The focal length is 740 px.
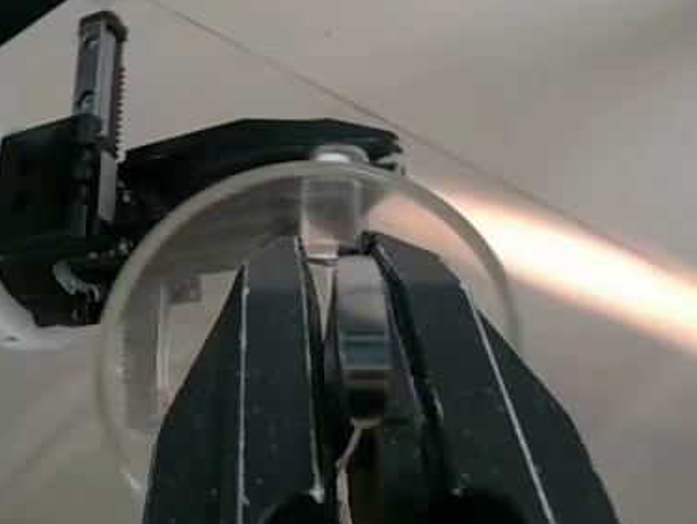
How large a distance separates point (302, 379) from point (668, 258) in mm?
224

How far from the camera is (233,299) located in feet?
0.26

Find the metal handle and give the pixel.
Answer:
(355, 347)

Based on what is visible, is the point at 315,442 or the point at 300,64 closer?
the point at 315,442

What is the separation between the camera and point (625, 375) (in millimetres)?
242

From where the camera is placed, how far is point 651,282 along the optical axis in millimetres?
259

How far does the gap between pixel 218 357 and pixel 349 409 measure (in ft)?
0.05

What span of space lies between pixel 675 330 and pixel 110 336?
180mm

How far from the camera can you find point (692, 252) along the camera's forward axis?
10.28 inches

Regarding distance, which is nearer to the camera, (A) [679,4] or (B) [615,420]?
(B) [615,420]

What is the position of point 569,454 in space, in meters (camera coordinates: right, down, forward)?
(0.018, 0.016, 0.065)

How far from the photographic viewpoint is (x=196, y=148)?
0.18 meters

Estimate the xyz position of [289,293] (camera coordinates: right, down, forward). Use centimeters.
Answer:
(-0.6, 0.3, 7.7)

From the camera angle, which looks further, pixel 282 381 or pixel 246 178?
pixel 246 178

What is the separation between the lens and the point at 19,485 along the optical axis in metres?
0.28

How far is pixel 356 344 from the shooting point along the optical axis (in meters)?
0.07

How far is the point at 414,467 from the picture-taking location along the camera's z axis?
0.06 m

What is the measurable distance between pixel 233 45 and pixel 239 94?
54 mm
